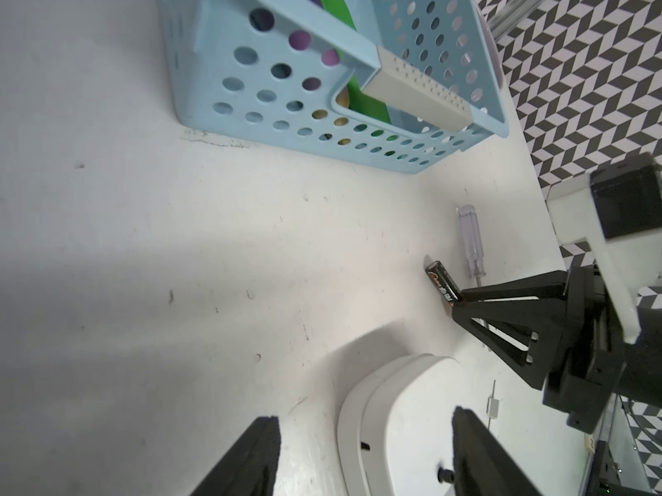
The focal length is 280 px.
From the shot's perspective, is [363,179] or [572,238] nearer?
[572,238]

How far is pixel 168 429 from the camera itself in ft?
0.36

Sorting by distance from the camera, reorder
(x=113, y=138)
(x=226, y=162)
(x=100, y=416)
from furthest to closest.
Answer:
(x=226, y=162)
(x=113, y=138)
(x=100, y=416)

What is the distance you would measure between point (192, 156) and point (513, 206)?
1.439ft

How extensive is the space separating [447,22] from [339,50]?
0.667ft

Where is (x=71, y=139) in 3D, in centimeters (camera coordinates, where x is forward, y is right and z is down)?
(12.0, -10.6, -4.1)

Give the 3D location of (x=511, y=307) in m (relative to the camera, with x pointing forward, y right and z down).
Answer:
(0.197, 0.131, 0.041)

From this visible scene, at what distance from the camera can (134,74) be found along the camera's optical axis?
141 mm

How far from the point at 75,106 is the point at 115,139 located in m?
0.02

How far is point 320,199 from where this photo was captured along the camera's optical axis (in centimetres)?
19.2

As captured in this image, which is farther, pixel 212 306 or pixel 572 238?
pixel 572 238

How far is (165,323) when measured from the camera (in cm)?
12.0

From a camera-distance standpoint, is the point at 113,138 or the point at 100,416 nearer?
the point at 100,416

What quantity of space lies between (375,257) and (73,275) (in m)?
0.17

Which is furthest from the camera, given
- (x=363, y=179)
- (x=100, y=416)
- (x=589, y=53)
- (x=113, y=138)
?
(x=589, y=53)

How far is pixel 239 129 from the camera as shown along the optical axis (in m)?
0.15

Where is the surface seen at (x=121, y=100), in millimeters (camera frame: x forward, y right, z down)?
(135, -96, -63)

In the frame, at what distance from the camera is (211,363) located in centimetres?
12.6

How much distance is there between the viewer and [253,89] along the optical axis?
12.4 centimetres

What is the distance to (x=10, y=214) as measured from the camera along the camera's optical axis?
0.339 ft

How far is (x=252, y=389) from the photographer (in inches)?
5.24

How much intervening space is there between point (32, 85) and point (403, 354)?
233 millimetres

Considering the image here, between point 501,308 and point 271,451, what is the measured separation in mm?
191
